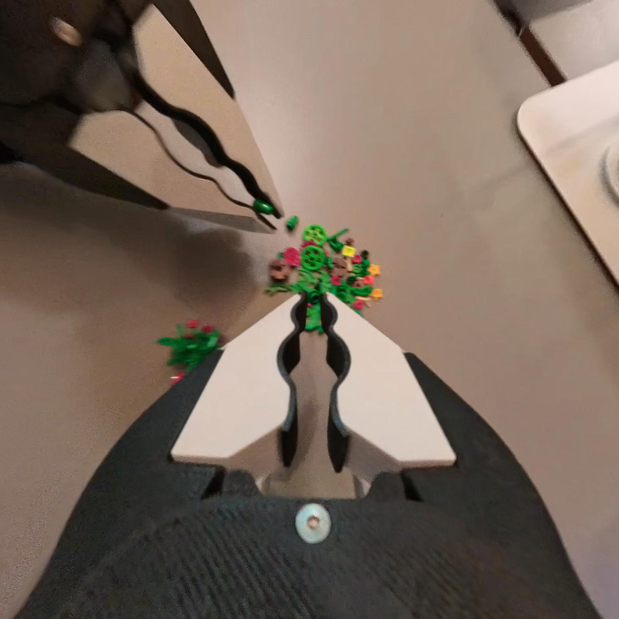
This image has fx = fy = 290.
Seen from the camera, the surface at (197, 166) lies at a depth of 244mm.
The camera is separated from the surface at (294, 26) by 279mm.
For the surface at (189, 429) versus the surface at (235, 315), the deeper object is the surface at (235, 315).
